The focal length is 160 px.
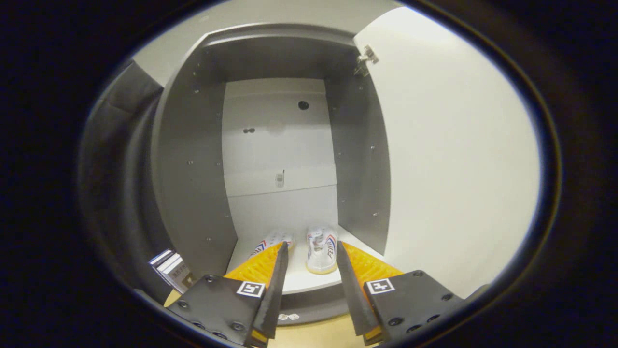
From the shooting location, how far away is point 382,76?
0.683ft

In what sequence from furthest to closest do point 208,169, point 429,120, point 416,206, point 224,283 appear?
1. point 208,169
2. point 416,206
3. point 429,120
4. point 224,283

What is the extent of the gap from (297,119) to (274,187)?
0.840ft

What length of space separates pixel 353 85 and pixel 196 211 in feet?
1.491

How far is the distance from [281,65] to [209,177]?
1.347 feet

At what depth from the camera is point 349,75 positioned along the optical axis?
31.4cm

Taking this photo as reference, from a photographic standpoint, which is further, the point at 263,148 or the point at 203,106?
the point at 263,148

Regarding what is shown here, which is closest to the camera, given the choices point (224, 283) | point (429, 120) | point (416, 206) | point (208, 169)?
point (224, 283)

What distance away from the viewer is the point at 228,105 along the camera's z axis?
39.1 cm

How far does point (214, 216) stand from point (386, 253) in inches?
14.95

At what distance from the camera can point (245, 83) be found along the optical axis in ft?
1.305

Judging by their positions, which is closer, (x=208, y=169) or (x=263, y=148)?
(x=208, y=169)

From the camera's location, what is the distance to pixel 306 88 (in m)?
0.464

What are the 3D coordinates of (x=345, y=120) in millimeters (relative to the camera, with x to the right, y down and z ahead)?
(86, -185, 396)

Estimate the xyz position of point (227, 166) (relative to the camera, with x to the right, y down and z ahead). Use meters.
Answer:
(-0.251, -0.044, 0.411)

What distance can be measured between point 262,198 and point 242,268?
1.224 ft

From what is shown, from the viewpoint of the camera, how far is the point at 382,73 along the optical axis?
205 millimetres

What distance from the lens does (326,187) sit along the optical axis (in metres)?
0.505

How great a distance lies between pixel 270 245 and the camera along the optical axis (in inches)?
13.24

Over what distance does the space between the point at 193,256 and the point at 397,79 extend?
0.445m

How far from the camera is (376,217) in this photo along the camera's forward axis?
1.048ft

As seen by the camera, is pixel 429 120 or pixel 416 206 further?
pixel 416 206

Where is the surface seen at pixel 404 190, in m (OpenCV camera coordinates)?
(0.150, 0.020, 0.230)
